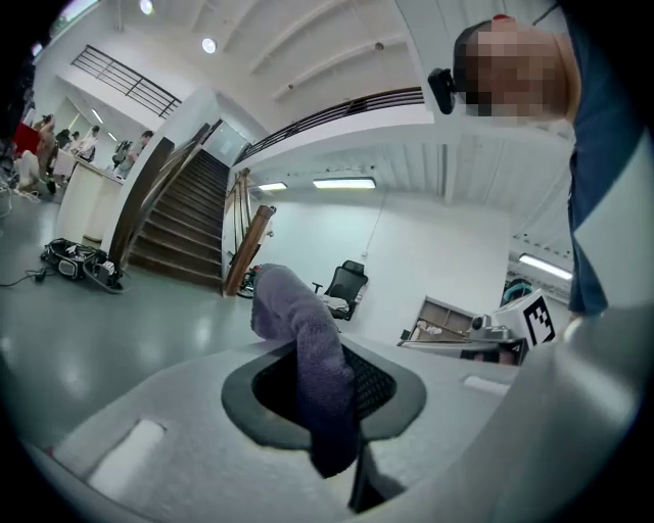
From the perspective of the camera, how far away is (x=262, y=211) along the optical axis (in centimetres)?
187.8

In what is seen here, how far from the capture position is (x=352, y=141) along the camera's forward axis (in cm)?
158.4

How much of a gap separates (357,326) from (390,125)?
2460mm

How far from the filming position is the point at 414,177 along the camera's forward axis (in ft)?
6.370

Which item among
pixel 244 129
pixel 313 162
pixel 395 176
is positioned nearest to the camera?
pixel 395 176

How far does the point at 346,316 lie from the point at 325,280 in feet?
2.911

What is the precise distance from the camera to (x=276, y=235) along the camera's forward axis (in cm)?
371.4

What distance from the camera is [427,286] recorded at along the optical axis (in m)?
1.726

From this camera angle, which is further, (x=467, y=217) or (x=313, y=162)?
(x=313, y=162)

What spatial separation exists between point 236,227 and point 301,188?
2.054 meters

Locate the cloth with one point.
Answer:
(306, 358)

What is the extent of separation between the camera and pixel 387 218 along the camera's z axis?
2.337 m

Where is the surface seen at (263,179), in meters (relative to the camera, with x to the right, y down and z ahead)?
(-1.821, -2.339, 4.052)

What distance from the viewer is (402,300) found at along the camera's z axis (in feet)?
6.038

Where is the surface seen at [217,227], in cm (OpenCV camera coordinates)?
(-189.9, -55.8, 236.3)

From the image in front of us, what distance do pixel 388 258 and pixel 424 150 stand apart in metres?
1.511

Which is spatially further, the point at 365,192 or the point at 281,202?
the point at 281,202

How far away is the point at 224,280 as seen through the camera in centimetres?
184.4
